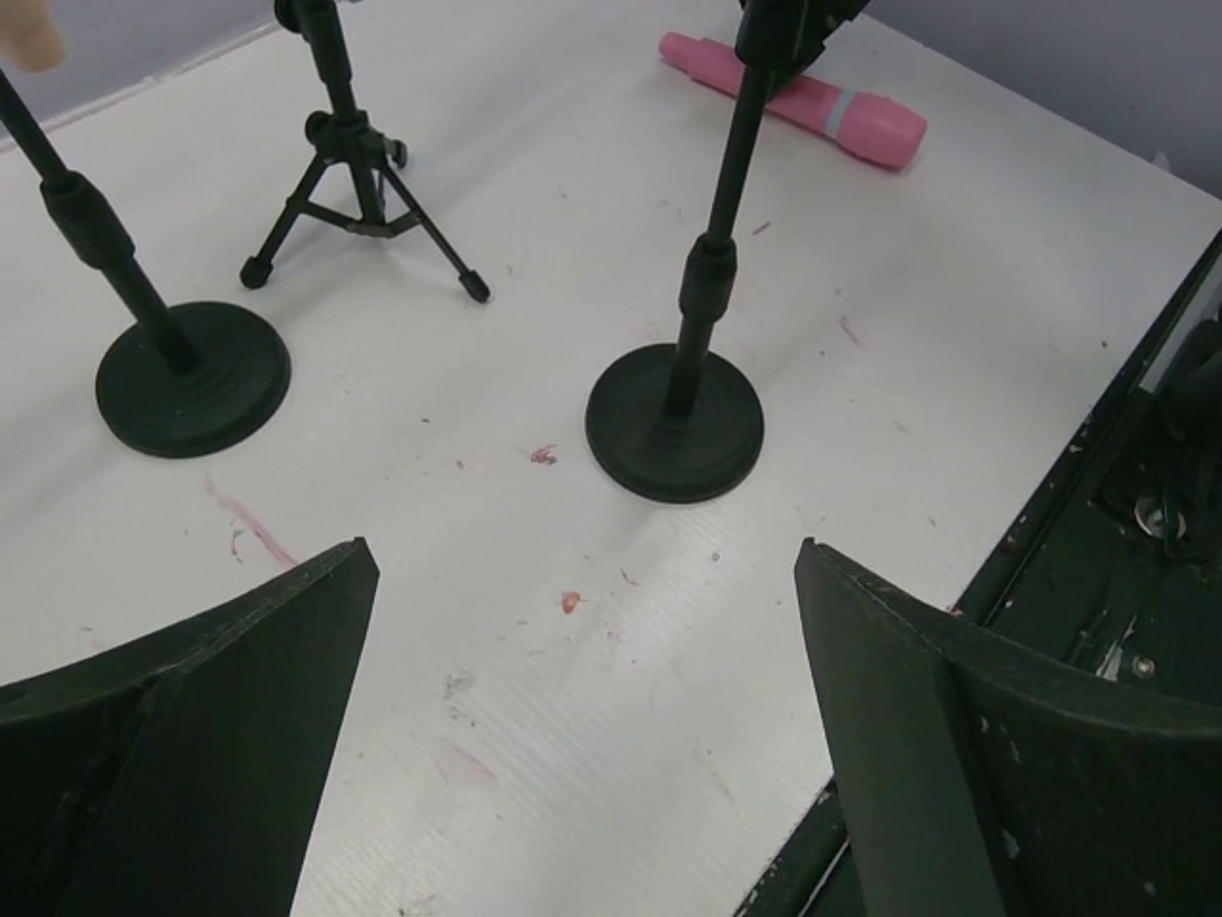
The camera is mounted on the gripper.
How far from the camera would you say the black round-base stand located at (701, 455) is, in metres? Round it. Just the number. 0.44
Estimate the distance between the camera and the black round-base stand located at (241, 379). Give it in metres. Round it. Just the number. 0.45
